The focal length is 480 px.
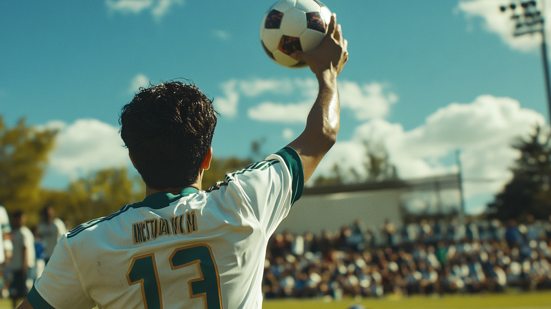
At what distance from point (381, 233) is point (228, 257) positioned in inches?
893

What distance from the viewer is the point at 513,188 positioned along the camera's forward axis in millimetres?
44464

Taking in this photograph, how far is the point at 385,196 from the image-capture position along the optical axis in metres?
33.6

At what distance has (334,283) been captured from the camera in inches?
673

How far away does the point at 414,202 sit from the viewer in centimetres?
3524

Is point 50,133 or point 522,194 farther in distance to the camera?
point 522,194

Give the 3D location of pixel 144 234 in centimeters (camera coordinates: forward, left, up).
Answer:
(147, 40, -24)

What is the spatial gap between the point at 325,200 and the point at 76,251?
31189mm

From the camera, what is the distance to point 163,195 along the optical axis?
5.10 feet

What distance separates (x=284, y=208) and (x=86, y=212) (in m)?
46.6

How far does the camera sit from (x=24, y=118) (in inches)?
1328

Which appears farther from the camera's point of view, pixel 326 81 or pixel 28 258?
pixel 28 258

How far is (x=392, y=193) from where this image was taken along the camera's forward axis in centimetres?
3363

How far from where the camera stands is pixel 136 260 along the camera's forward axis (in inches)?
56.8

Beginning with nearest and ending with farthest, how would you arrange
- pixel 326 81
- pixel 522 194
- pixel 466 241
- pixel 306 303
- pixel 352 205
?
pixel 326 81
pixel 306 303
pixel 466 241
pixel 352 205
pixel 522 194

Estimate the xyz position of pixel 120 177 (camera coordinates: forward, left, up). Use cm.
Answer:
(4706, 1522, -230)

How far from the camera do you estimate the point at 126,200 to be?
46.2 meters

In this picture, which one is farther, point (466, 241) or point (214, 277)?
point (466, 241)

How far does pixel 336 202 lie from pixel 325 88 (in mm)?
30770

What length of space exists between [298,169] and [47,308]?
889 millimetres

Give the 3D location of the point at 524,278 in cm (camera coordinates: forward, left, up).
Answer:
(1577, -825, -410)

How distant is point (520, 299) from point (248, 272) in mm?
13810

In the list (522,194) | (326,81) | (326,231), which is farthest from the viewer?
(522,194)
